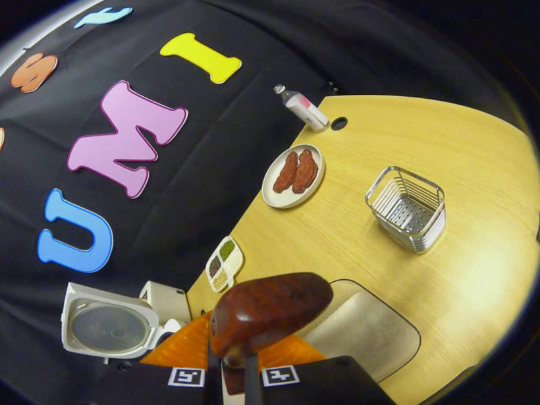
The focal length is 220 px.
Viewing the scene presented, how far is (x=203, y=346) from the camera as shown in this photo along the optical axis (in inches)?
3.12

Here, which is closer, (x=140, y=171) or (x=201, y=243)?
(x=140, y=171)

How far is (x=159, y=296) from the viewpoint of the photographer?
54.8 centimetres

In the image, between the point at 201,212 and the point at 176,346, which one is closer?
the point at 176,346

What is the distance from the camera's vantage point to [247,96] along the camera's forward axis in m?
0.681

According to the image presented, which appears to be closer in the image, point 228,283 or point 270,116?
point 228,283

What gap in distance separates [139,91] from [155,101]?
0.244 feet

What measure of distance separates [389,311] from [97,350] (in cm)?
66.5

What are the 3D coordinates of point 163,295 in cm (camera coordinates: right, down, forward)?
(-33.8, 34.5, 56.8)

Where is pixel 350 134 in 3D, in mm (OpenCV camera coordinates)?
(216, -202, 504)

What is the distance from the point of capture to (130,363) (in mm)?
46

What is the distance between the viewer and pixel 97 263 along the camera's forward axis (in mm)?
552

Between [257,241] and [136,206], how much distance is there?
420 millimetres

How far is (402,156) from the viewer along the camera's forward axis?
0.365m

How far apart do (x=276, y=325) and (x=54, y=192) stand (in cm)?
80.2

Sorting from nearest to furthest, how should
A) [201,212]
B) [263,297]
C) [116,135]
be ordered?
1. [263,297]
2. [116,135]
3. [201,212]

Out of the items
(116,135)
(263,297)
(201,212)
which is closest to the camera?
(263,297)

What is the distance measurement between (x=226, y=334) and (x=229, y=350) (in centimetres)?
1.6

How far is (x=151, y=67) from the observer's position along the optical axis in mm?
490

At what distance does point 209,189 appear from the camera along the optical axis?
27.93 inches

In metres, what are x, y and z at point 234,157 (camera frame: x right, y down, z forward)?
(-0.118, -0.179, 0.722)

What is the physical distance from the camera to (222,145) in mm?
688

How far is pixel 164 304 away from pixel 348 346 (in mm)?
553
